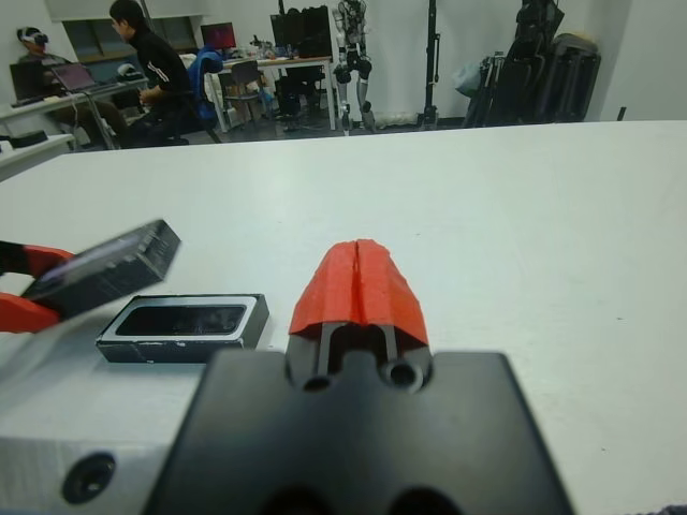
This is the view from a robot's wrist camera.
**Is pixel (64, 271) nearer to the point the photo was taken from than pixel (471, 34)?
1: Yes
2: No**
1

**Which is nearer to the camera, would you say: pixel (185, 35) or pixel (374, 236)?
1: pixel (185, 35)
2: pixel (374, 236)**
2

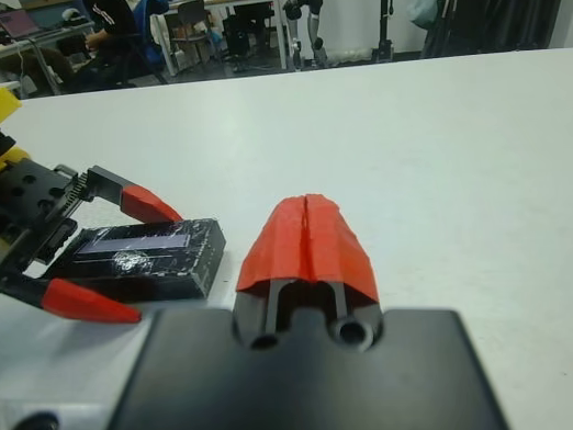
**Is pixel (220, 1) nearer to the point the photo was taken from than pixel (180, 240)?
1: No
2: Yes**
1

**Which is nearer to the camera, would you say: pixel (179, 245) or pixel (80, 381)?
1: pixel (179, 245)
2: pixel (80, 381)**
2

